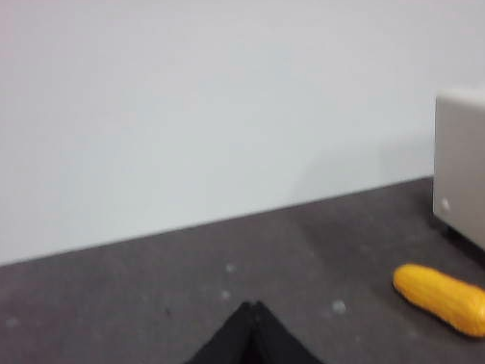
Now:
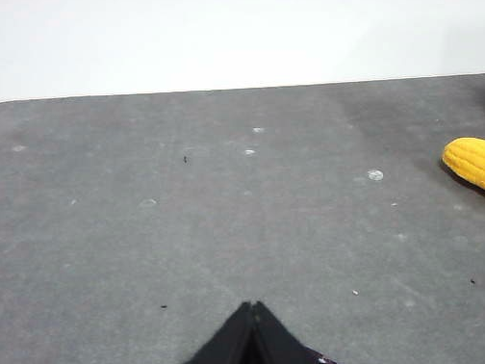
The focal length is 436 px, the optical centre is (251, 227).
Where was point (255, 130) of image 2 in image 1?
[228, 269]
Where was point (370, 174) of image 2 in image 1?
[335, 307]
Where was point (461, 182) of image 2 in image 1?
[412, 306]
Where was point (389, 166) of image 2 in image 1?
[349, 295]
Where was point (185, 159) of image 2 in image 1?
[168, 313]
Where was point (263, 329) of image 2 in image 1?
on the gripper
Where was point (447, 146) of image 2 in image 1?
[396, 274]
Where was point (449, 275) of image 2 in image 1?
out of view
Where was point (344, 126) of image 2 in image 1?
[305, 254]
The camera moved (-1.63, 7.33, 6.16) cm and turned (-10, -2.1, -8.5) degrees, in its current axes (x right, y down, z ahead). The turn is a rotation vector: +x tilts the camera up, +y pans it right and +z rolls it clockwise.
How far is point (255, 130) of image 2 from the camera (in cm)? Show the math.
Same point in image 1: (228, 269)
Lens distortion: small
With the camera's turn undone = (228, 269) rotated by (10, 2.1, 8.5) degrees = (244, 190)
Disparity in y = 190 - 130 = 60 px
Pixels from centre = 190 - 227 = -37 px
Depth = (focal length * move down - pixels from centre * move ahead) / disparity = (436 * 7.33 - (-37) * 6.16) / 60 = (3195.88 - (-227.92)) / 60 = 3423.8 / 60 = 57.1 cm
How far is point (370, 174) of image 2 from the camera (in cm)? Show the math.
Same point in image 1: (335, 307)
Lens distortion: small
With the camera's turn undone = (335, 307) rotated by (10, 2.1, 8.5) degrees = (343, 243)
Disparity in y = 243 - 174 = 69 px
Pixels from centre = 243 - 227 = 16 px
Depth = (focal length * move down - pixels from centre * move ahead) / disparity = (436 * 7.33 - 16 * 6.16) / 69 = (3195.88 - 98.56) / 69 = 3097.32 / 69 = 44.9 cm
